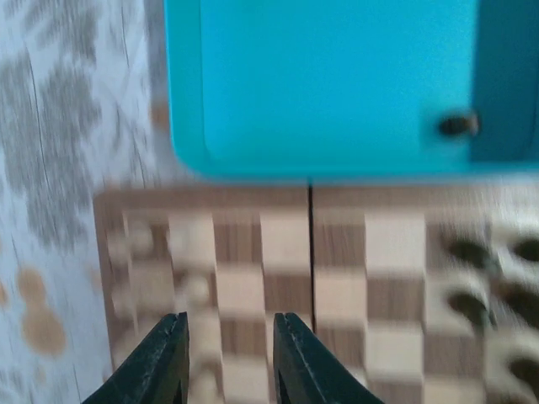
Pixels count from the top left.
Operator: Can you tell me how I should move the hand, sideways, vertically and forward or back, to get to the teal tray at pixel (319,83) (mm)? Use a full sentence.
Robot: Reaching the teal tray means the fingers travel 54 millimetres right, 43 millimetres up and 156 millimetres forward.
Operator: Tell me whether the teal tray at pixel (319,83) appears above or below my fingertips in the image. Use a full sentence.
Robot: The teal tray at pixel (319,83) appears above the fingertips in the image.
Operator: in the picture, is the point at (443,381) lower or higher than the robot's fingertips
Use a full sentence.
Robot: The point at (443,381) is lower in the picture.
